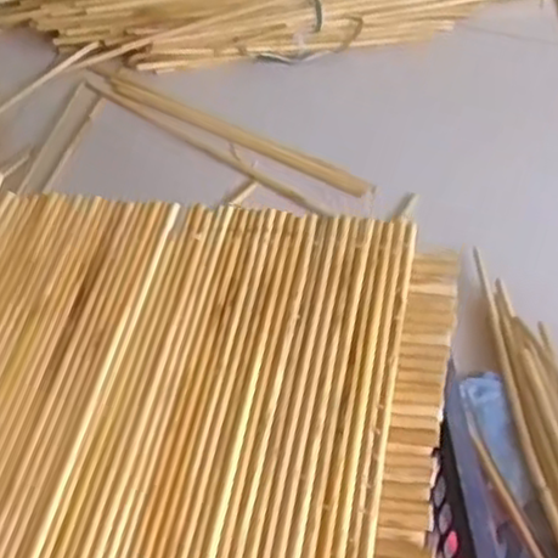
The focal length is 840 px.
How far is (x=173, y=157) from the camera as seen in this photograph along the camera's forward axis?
116.1 cm

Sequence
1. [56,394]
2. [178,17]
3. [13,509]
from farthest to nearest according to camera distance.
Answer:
[178,17]
[56,394]
[13,509]

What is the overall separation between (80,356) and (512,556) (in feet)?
1.616

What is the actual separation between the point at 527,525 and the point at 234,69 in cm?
79.4

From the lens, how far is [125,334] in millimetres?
581

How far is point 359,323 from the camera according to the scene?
57.3 centimetres

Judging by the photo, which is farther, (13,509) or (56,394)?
(56,394)

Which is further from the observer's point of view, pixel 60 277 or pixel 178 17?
pixel 178 17

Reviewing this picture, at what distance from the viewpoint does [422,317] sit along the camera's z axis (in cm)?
57.8

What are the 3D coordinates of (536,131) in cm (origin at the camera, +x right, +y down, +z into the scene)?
(37.9, -21.6, 127.2)

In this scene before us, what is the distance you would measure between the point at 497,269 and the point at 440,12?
49.8 centimetres

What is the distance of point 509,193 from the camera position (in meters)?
1.228

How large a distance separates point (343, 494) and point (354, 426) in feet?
0.157

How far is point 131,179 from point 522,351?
54.7cm

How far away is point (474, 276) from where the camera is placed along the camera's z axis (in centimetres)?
104.4

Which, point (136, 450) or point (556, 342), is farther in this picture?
point (556, 342)

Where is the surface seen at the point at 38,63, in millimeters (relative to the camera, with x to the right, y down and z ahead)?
(-359, -320, 1251)

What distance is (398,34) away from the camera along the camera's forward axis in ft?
4.400

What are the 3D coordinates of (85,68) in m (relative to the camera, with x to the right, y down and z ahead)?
(-0.287, -0.311, 1.251)

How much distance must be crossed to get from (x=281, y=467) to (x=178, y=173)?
0.702 metres

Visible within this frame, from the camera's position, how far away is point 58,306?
23.64 inches

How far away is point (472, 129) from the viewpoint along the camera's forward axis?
1.292 metres

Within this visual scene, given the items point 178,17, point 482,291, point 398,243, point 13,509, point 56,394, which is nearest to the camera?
point 13,509
